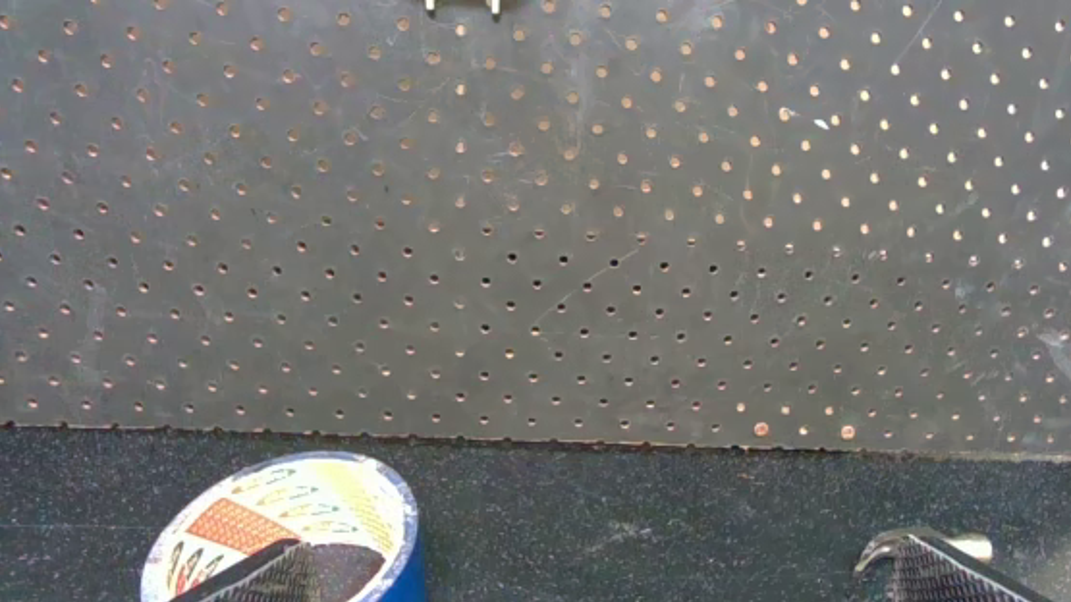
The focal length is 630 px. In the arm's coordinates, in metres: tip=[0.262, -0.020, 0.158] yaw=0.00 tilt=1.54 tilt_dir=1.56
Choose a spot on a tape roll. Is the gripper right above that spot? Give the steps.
Tape roll: at (329, 498)
Going straight down, the gripper lands: below the picture
Gap right in the picture ≈ -0.110 m
Gap up in the picture ≈ 0.128 m
Picture right, in the arm's axes = (cos(yaw), sin(yaw)) = (cos(0.00), sin(0.00)) = (1.000, 0.000)
Picture up, in the arm's axes = (-sin(yaw), cos(yaw)) = (0.000, 1.000)
Move = gap right * picture right + gap up * picture up = -0.110 * (1.000, 0.000) + 0.128 * (0.000, 1.000) = (-0.110, 0.128) m
New position = tip + move = (0.262, -0.020) + (-0.110, 0.128) = (0.152, 0.108) m
Length of the move = sqrt((-0.110)^2 + 0.128^2) = 0.169 m
Lined up (within 0.02 m)? 0.169 >= 0.02, so no
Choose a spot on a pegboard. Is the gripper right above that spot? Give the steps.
Pegboard: at (767, 222)
Going straight down, the gripper lands: below the picture
Gap right in the picture ≈ 0.079 m
Gap up in the picture ≈ 0.238 m
Picture right, in the arm's axes = (cos(yaw), sin(yaw)) = (cos(0.00), sin(0.00)) = (1.000, 0.000)
Picture up, in the arm's axes = (-sin(yaw), cos(yaw)) = (0.000, 1.000)
Move = gap right * picture right + gap up * picture up = 0.079 * (1.000, 0.000) + 0.238 * (0.000, 1.000) = (0.079, 0.238) m
New position = tip + move = (0.262, -0.020) + (0.079, 0.238) = (0.341, 0.218) m
Length of the move = sqrt(0.079^2 + 0.238^2) = 0.251 m
Lined up (within 0.02 m)? 0.251 >= 0.02, so no
